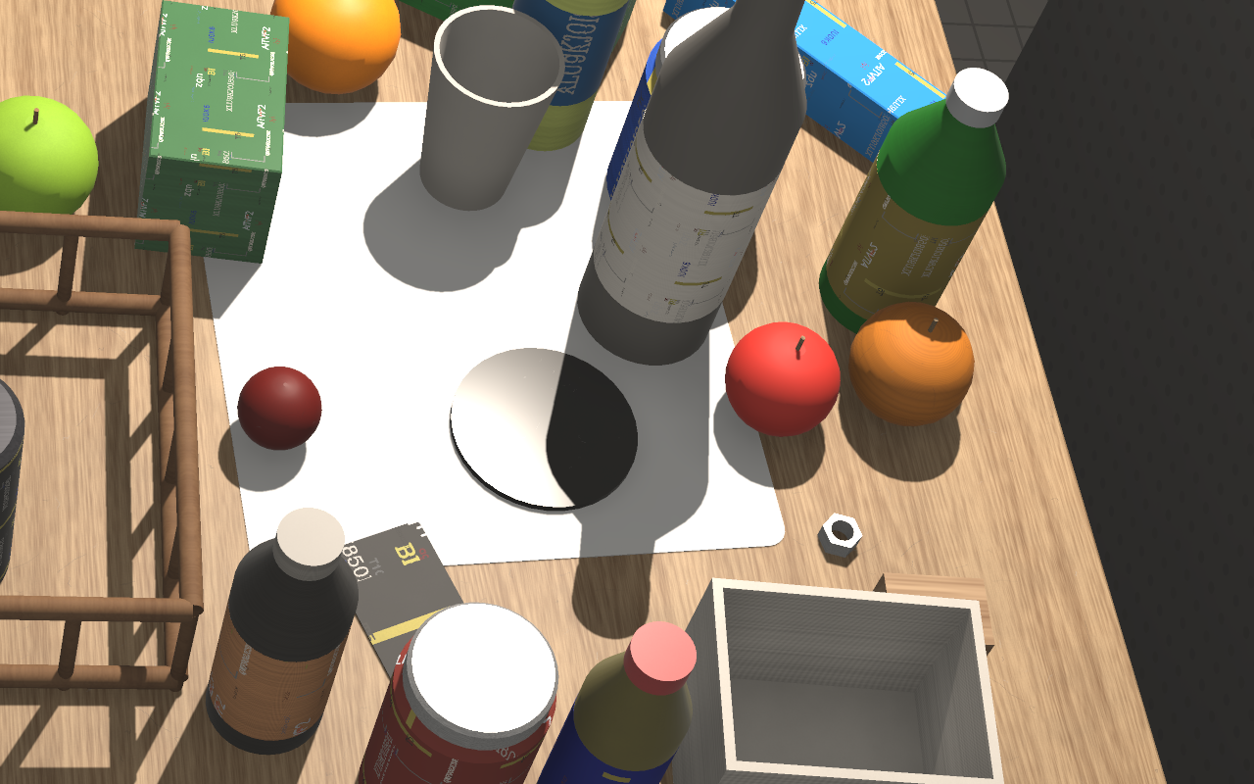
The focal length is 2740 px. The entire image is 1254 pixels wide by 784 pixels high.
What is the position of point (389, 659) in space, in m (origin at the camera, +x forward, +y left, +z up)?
(1.353, 0.117, -0.132)

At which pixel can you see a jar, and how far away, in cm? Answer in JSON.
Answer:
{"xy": [464, 702], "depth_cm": 120.8}

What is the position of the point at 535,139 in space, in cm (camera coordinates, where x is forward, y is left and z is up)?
(155.7, 5.2, 14.3)

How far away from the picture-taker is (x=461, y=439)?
1.434 meters

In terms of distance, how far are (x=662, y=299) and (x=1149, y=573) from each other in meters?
0.610

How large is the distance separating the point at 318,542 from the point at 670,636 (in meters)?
0.160

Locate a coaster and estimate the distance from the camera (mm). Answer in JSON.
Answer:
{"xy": [544, 429], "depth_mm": 1450}

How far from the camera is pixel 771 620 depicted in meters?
1.346

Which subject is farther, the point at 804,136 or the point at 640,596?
the point at 804,136

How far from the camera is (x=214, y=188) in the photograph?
141.9 centimetres

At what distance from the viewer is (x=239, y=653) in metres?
1.247

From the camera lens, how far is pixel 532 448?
1.441 meters

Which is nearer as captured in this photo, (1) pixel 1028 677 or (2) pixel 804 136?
(1) pixel 1028 677

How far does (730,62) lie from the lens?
1328mm

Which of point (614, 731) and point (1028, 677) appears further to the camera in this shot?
point (1028, 677)

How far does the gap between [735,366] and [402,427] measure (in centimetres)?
18.0

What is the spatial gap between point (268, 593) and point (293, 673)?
49mm

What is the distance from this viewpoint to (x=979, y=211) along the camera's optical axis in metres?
1.462

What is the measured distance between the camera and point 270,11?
152.5 centimetres
